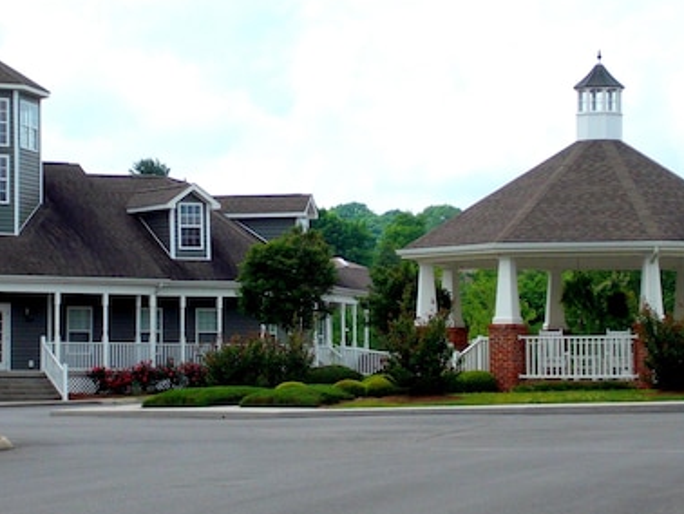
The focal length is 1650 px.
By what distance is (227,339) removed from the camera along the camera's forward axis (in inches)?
2214

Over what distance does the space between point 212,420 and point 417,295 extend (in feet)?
54.2

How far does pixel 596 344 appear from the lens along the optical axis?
42.6m

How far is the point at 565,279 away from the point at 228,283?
12546mm

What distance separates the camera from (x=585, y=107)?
49476 mm

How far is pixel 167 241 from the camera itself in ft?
182

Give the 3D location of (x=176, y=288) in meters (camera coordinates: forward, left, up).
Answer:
(54.19, 5.47, -1.05)

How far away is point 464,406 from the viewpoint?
36551 millimetres

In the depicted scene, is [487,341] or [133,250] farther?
[133,250]

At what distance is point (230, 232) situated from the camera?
58423 mm

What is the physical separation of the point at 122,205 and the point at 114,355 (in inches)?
286

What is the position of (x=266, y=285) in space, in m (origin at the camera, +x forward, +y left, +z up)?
(51.41, 2.35, -0.88)

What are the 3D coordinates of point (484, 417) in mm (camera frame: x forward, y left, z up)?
(34593, -2967, -3351)

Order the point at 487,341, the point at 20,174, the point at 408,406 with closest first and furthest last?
the point at 408,406 < the point at 487,341 < the point at 20,174

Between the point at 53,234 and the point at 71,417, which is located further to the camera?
the point at 53,234

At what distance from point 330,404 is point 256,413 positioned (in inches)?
111

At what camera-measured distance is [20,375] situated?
5010 cm

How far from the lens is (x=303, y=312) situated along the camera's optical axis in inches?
2045

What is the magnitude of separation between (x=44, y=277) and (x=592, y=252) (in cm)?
1723

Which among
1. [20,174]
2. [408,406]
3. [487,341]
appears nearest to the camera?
[408,406]

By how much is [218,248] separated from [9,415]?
1854 centimetres

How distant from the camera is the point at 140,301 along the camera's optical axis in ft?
175

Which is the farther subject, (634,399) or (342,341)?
(342,341)
